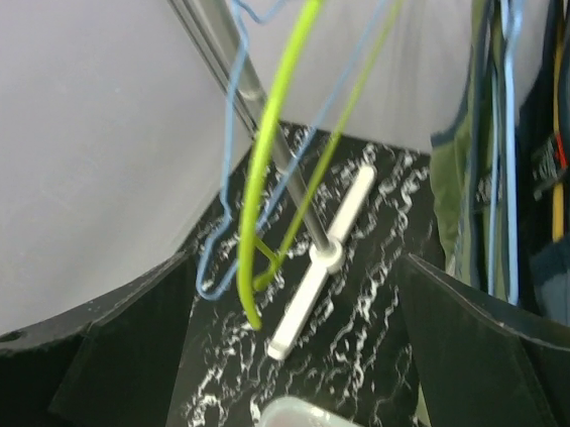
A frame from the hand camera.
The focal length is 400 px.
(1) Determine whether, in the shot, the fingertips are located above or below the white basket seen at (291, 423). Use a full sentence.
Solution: The fingertips appear above the white basket seen at (291, 423) in the shot.
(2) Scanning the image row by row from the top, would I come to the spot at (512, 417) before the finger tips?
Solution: No.
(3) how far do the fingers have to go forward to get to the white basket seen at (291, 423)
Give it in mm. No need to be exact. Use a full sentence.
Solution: In the gripper's forward direction, the gap from the tips to the white basket seen at (291, 423) measures 32 millimeters.
